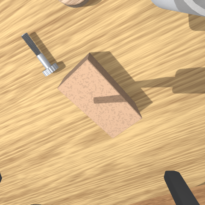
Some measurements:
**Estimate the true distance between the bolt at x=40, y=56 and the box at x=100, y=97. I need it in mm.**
82

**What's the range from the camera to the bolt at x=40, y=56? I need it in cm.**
16.7

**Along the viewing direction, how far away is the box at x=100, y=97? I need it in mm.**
162

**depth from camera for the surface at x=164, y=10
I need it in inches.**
6.4

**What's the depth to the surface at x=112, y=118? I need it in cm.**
17.5

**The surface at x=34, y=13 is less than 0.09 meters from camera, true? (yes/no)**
no

